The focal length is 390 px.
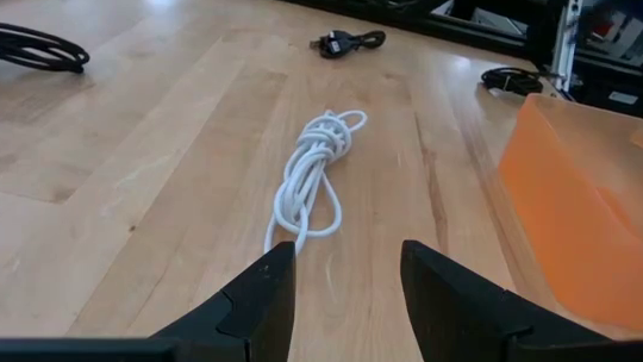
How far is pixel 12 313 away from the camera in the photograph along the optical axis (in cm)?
16.7

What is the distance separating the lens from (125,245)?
208 mm

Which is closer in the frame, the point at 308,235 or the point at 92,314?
the point at 92,314

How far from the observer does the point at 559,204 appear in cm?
25.6

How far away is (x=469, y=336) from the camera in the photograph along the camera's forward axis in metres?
0.068

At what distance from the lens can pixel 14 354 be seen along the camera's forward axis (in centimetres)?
3.3

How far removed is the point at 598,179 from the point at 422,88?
0.204 m

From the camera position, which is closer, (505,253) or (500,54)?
(505,253)

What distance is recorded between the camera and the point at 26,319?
0.167 meters

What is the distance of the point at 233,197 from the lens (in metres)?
0.256

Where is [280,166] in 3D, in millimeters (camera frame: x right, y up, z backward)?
(-32, 11, -293)

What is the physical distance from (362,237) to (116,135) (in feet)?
0.636

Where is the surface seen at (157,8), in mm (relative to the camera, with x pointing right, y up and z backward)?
(-211, 221, -495)

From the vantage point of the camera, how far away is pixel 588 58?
2.146 feet

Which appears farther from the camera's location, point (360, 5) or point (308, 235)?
point (360, 5)

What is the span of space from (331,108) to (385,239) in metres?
0.169

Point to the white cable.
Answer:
(316, 176)

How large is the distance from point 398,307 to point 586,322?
0.391 ft
